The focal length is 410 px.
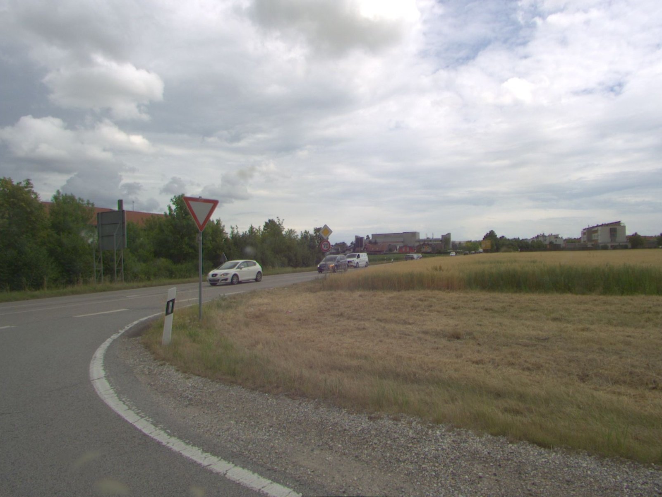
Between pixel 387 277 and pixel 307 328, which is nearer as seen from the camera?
pixel 307 328

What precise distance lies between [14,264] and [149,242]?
14097 mm

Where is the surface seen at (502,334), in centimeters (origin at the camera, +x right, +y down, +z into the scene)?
(335, 161, 779)

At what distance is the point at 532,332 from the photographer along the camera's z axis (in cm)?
802

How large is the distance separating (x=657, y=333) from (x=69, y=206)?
4147cm

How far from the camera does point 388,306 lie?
38.5ft

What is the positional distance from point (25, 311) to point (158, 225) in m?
30.3

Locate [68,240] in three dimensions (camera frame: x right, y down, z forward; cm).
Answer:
(-1889, -56, 2998)

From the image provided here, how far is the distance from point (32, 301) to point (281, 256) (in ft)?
132

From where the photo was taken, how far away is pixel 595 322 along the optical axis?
363 inches

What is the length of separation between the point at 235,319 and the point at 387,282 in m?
8.58

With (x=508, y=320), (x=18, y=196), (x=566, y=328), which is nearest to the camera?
(x=566, y=328)

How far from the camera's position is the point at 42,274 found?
90.4ft

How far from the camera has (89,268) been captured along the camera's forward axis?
31.1 metres

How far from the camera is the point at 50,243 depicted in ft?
98.3

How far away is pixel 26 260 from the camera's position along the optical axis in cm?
2681

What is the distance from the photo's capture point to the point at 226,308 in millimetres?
11916

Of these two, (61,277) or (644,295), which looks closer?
(644,295)

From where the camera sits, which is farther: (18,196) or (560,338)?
(18,196)

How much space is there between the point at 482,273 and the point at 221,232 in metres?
37.7

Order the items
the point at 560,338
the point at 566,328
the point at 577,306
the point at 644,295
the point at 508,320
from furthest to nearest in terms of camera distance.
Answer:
1. the point at 644,295
2. the point at 577,306
3. the point at 508,320
4. the point at 566,328
5. the point at 560,338

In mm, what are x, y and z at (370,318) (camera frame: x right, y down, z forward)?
(980, 1633, 9811)

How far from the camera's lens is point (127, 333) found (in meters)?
8.63
